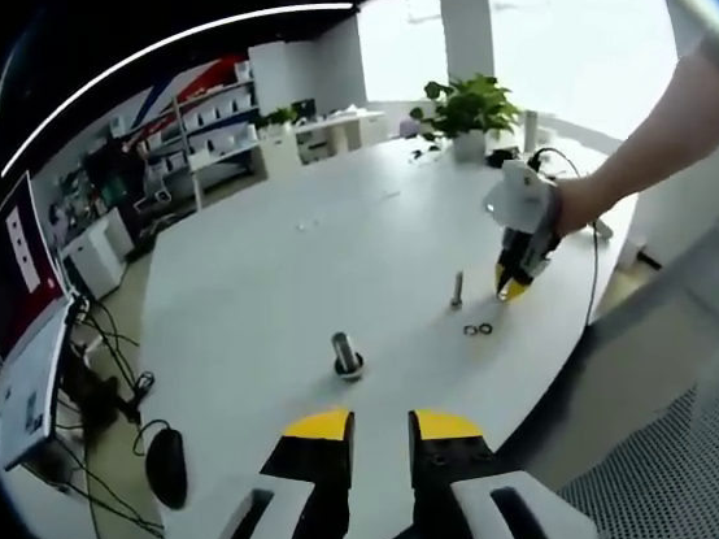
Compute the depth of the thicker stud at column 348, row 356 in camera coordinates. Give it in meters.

About 0.295 meters.

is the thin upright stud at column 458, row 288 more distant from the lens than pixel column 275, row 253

Nope.

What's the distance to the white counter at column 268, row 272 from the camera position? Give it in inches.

About 20.8 inches.

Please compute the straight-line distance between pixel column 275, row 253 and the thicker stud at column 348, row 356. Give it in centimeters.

About 36.0 centimeters.

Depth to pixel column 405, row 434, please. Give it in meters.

About 0.248 meters.

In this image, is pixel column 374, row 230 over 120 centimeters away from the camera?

Nope.

